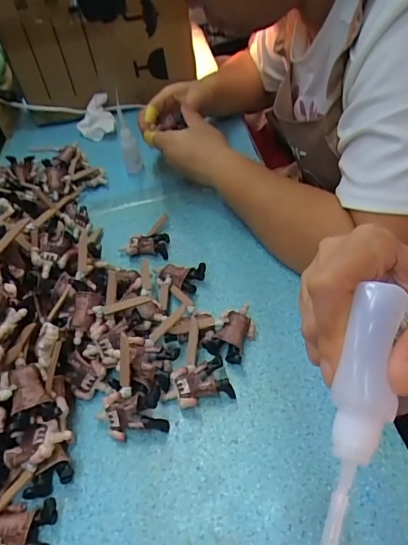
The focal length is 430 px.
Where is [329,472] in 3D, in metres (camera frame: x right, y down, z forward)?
(0.091, 0.145, 0.309)

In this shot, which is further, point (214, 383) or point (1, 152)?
point (1, 152)

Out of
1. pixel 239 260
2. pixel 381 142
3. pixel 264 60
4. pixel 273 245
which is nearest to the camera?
pixel 381 142

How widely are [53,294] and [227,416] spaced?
0.21 m

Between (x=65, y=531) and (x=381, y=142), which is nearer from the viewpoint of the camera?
(x=65, y=531)

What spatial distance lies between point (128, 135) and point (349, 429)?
0.54 metres

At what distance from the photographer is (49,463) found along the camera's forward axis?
1.055ft

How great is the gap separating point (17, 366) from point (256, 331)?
210 millimetres

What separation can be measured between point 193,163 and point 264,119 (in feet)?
2.51

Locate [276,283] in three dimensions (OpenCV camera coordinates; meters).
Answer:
(0.076, 0.011, 0.452)

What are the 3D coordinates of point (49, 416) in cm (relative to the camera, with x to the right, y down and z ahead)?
(-11.9, 11.1, 32.9)

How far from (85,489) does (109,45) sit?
57.0 centimetres

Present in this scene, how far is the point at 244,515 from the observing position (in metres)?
0.30

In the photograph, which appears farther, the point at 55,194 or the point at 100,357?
the point at 55,194

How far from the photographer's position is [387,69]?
364 millimetres

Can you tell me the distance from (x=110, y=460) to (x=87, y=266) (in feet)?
0.67

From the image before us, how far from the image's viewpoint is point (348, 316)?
6.33 inches

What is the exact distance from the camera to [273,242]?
435 mm

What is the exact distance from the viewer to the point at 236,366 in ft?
1.25

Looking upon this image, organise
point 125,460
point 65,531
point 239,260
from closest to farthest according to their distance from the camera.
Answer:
point 65,531 → point 125,460 → point 239,260

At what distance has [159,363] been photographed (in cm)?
37.6

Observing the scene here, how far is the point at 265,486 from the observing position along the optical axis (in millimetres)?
309

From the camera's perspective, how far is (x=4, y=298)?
0.36 metres
